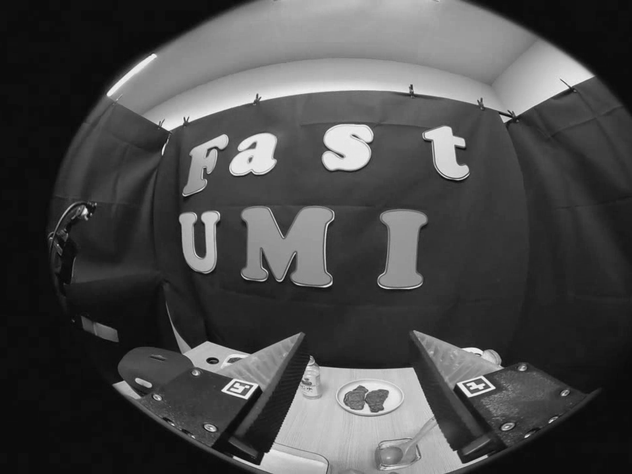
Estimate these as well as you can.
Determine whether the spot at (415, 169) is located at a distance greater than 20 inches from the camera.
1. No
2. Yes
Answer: 2
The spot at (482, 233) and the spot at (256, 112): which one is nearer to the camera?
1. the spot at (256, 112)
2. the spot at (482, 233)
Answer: 2
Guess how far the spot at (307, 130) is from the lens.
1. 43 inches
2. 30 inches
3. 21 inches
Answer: 2
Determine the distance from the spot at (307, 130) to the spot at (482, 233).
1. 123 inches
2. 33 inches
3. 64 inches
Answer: 2
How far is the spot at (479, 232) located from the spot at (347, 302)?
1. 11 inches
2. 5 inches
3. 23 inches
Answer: 3
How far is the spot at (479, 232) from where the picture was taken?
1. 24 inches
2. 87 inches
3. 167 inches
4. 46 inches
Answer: 1
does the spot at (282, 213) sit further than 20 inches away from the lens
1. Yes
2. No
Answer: 1
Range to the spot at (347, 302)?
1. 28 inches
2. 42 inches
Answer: 1
